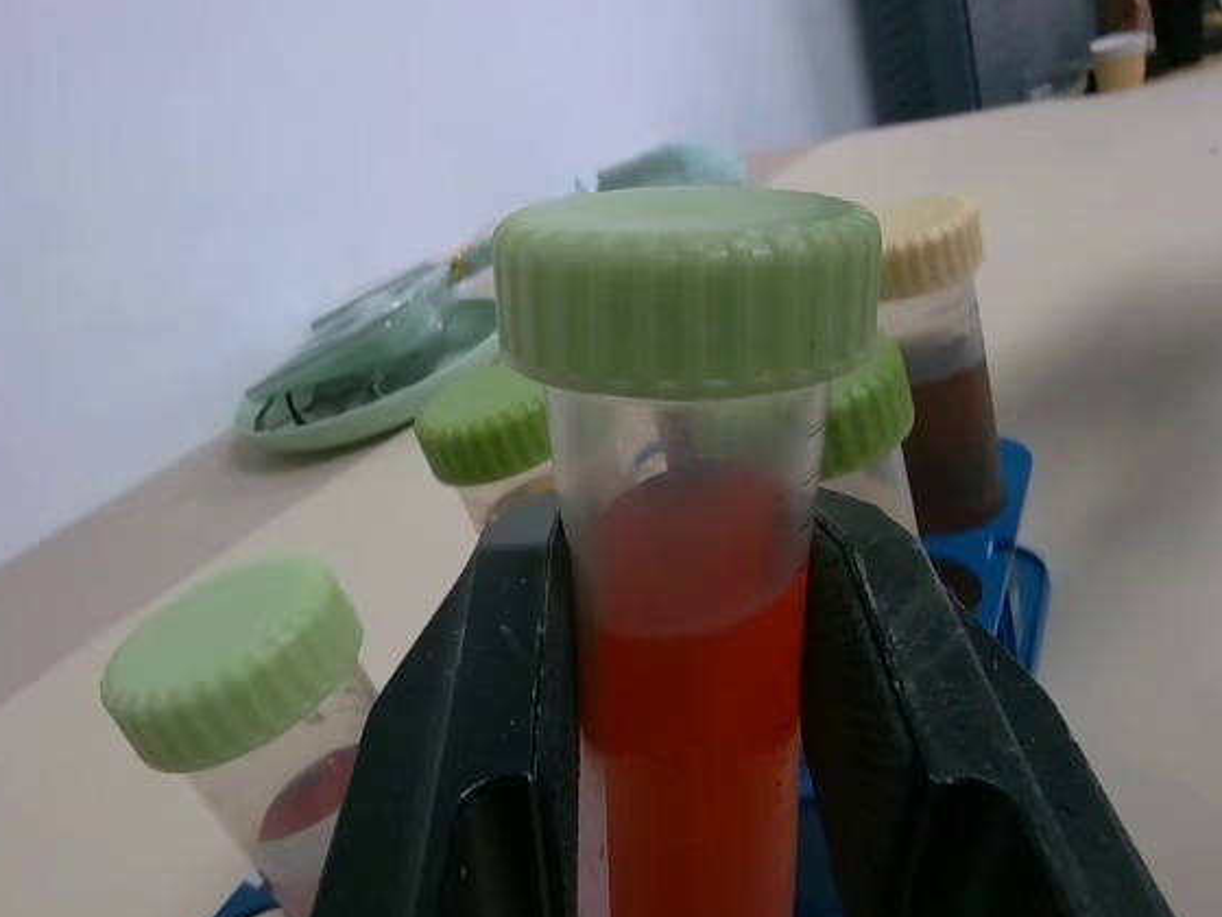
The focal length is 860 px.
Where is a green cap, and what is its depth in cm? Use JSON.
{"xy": [697, 293], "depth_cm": 5.9}
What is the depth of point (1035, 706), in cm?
6.2
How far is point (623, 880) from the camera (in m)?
0.089
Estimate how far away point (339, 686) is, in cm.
12.5
